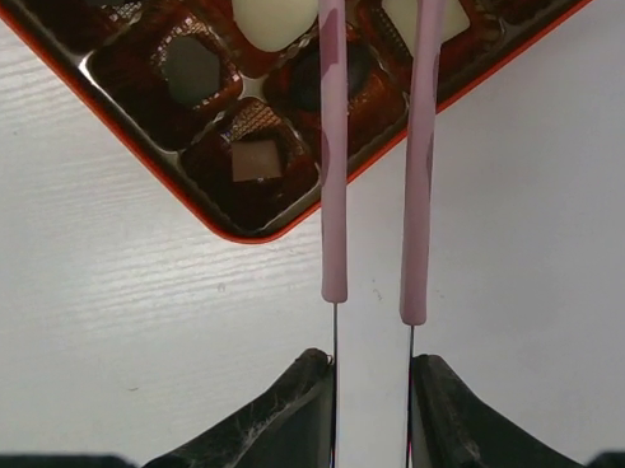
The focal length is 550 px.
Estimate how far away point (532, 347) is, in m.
0.327
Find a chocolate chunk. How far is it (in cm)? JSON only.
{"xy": [192, 62], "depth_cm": 22.3}
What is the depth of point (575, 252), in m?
0.300
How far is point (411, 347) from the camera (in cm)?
31.9
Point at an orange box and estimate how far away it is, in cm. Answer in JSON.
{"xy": [98, 28], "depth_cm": 20.0}
